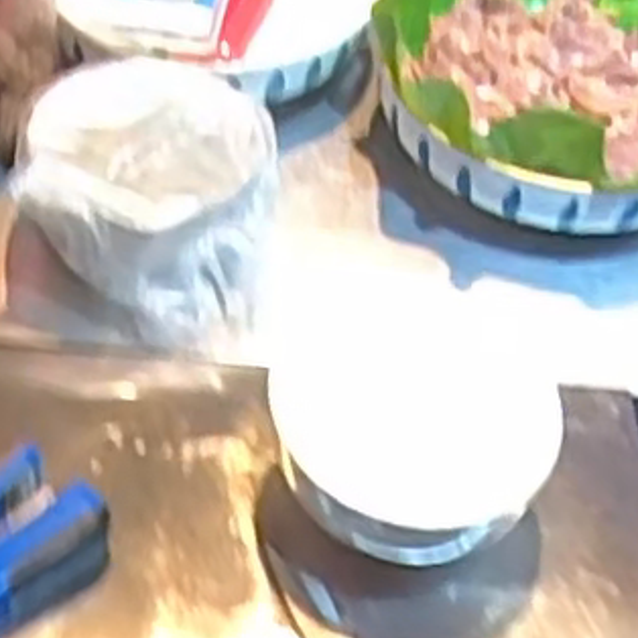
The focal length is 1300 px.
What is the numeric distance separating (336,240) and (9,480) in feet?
0.860

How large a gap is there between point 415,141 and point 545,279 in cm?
11.1

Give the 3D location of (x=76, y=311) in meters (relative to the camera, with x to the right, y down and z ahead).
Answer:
(-0.132, -0.004, 0.705)

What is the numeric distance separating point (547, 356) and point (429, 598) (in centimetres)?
16.7

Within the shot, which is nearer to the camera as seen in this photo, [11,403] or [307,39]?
[11,403]

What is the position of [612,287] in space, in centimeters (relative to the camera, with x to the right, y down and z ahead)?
(17.2, -1.9, 76.9)

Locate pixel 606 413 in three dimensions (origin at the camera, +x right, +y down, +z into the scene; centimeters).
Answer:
(14.9, 4.9, 68.7)

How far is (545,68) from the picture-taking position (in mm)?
835

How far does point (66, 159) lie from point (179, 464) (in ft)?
0.587

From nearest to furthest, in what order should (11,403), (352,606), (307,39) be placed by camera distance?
(352,606), (11,403), (307,39)

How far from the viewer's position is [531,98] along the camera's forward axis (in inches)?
31.94

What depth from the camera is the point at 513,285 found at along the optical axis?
75.9 cm

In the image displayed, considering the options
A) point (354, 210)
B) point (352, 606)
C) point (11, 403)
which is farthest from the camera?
point (354, 210)

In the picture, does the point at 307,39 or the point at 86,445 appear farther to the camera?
the point at 307,39

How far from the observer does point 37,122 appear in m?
0.710

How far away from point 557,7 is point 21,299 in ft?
1.334

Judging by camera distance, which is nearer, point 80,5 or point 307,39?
point 80,5

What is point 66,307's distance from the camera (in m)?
0.707

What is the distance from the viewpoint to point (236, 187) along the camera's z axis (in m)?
0.680

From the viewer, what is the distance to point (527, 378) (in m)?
0.718

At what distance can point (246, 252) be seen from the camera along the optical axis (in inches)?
27.73

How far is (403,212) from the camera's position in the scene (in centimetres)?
77.6

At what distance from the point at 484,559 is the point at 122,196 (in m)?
0.253
